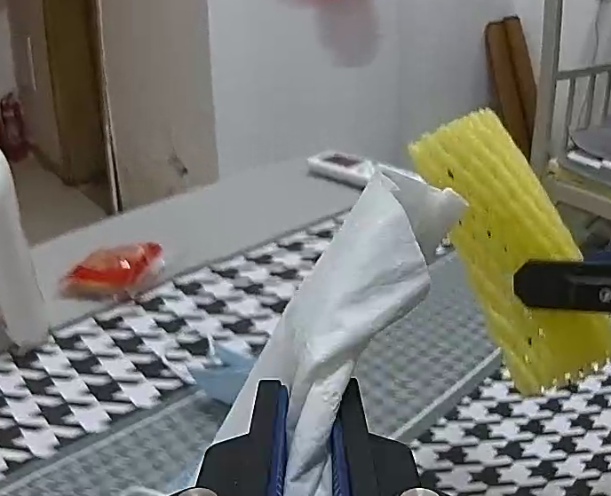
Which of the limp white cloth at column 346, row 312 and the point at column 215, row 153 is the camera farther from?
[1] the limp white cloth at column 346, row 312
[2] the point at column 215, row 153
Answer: [2] the point at column 215, row 153
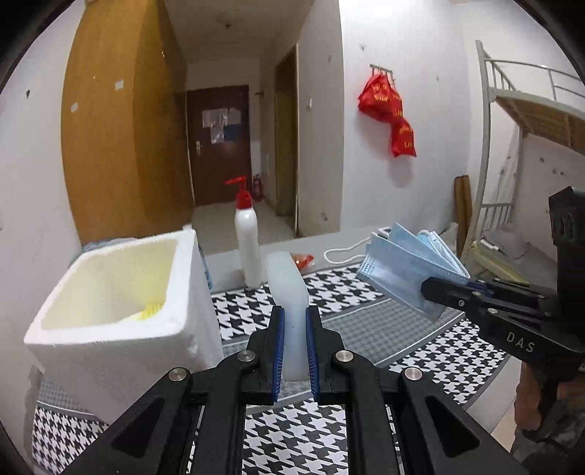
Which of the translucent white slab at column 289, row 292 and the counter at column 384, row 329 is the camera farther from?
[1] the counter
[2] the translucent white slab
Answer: [1] the counter
